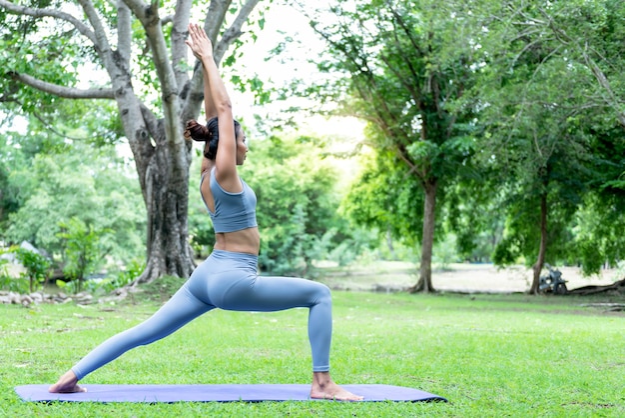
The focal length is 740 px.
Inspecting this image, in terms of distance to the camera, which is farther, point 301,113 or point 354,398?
point 301,113

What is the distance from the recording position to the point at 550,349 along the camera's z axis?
9.03m

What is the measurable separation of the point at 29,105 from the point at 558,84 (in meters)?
12.3

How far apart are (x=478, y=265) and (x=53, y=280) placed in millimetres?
28420

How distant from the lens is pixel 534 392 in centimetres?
596

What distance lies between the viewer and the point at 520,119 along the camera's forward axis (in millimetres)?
16453

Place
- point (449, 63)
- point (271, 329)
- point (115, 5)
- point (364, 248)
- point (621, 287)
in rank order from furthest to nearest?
point (364, 248)
point (621, 287)
point (449, 63)
point (115, 5)
point (271, 329)

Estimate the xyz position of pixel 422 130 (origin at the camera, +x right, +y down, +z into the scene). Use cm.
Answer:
(356, -253, 2377)

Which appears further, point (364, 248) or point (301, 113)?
point (364, 248)

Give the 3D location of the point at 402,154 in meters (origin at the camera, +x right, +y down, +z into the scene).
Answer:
(3.08, -1.85, 25.09)

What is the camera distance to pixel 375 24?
22906 millimetres

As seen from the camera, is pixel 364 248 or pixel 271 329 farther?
pixel 364 248

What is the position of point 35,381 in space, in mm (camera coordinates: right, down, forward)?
(-2190, 1361, 5820)

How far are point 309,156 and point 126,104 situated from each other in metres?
31.3

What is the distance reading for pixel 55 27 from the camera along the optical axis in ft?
64.1

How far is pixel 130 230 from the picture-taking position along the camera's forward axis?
133 feet

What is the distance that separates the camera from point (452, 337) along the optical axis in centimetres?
1024

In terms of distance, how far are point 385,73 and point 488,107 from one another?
24.9 ft

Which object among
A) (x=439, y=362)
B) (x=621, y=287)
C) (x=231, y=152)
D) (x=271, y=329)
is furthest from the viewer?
(x=621, y=287)

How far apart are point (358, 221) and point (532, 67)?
13.1m

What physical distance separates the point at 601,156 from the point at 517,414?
1931cm

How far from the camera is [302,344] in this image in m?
9.15

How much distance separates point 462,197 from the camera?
2705 cm
